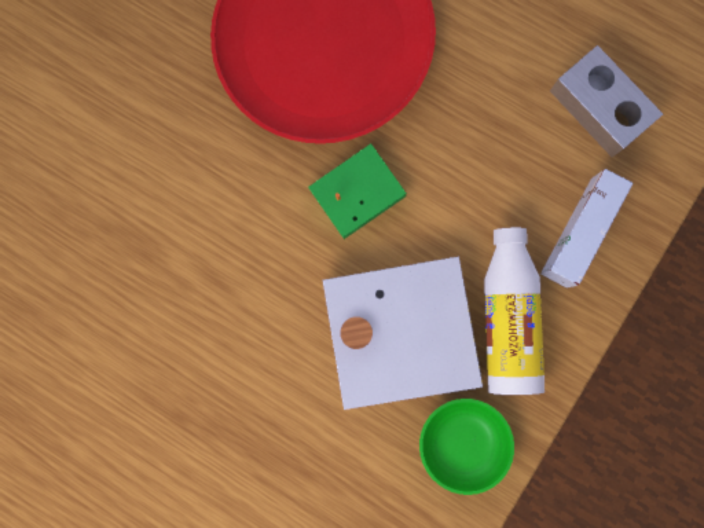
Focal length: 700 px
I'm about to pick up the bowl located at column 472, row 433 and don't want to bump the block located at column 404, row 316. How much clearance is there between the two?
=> 0.3 inches
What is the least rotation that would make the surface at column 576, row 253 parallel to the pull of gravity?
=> 90 deg
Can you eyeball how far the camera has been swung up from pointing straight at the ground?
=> 6 deg
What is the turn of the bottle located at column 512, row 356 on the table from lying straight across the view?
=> 89 deg
